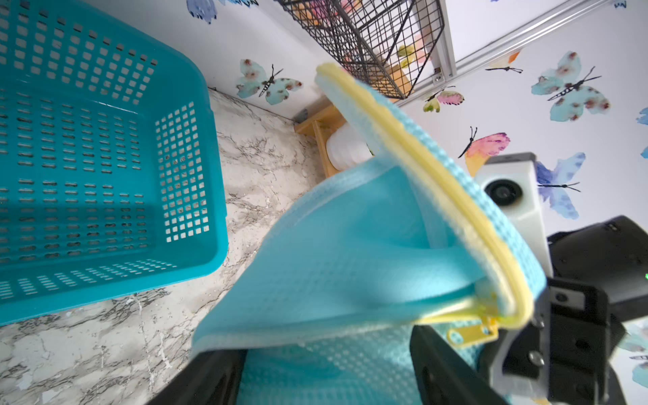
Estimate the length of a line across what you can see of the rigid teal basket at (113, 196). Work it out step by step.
Physical size ≈ 26.0 cm
Edge pixels: (113, 18), (113, 297)
Size in pixels = 297 − 18 = 279 px
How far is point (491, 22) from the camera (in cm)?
50.8
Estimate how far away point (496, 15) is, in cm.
49.3
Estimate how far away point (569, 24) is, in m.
0.522
